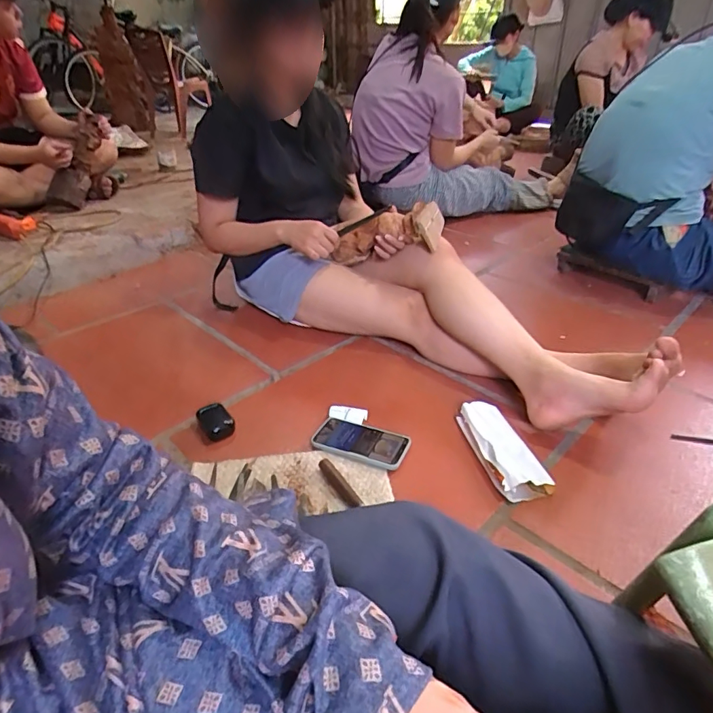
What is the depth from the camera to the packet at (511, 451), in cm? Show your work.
Opposite edges: (463, 403), (535, 498)
Physical size across the view ≈ 19.7 cm
Size in the image = √((535 − 463)² + (498 − 403)²) = 119 px
Focal length ≈ 480 px
Depth = focal length × physical size ÷ size in the image = 480 × 19.7 ÷ 119 = 79.5 cm
